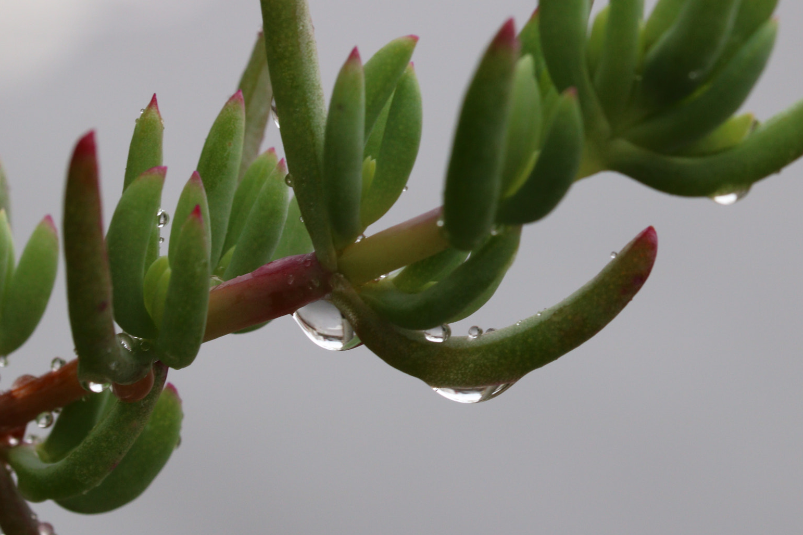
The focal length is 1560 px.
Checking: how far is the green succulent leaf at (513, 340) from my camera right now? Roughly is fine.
11 cm
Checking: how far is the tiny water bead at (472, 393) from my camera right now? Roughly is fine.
11 cm
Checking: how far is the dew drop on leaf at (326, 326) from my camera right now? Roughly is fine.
12 cm
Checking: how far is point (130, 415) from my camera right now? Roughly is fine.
11 cm
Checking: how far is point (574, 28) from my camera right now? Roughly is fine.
10 cm
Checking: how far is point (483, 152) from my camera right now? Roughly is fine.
10 cm
